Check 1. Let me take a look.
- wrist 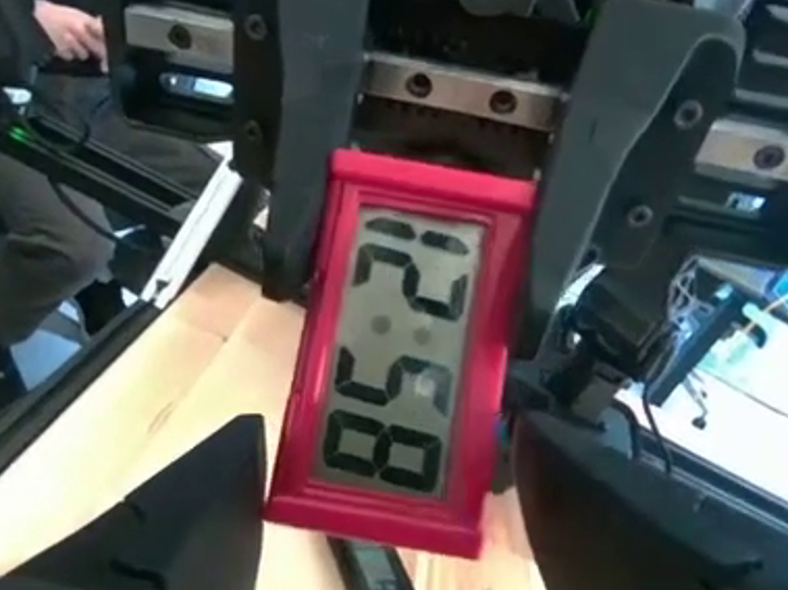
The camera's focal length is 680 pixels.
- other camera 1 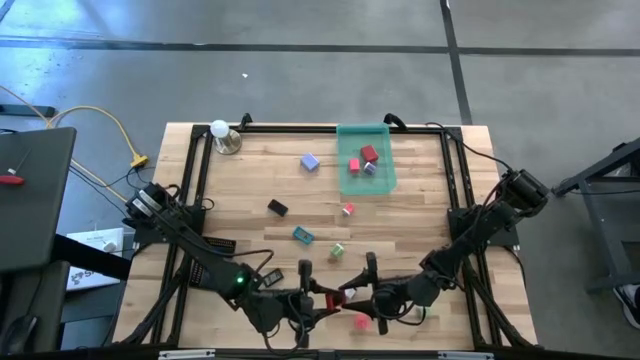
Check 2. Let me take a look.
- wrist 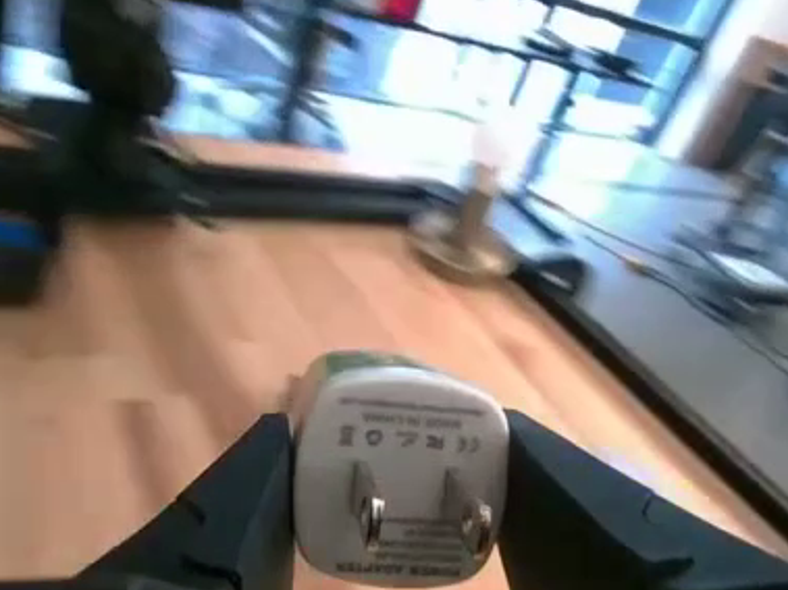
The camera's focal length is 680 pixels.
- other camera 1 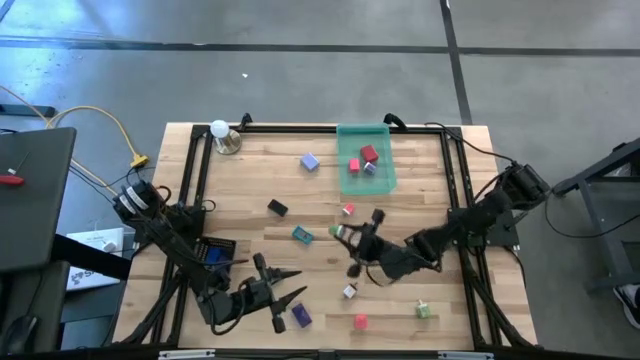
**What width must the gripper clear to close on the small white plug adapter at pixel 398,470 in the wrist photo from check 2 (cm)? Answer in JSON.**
{"estimate_cm": 3}

